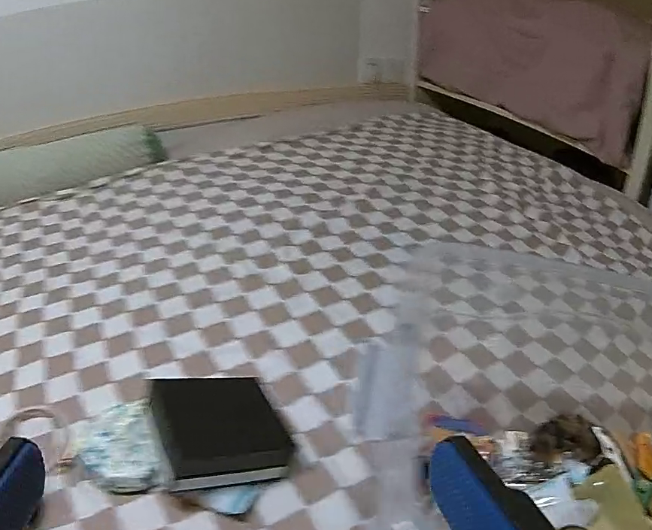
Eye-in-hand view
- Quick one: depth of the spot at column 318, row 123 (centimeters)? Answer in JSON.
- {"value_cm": 120.7}
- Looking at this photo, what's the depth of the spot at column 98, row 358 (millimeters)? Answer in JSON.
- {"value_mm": 486}
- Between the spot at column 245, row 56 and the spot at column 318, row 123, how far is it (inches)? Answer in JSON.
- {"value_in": 10.4}
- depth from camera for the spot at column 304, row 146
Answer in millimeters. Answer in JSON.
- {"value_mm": 1096}
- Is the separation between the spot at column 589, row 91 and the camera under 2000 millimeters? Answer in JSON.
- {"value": true}
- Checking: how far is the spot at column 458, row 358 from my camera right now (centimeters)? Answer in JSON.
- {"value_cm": 54.1}
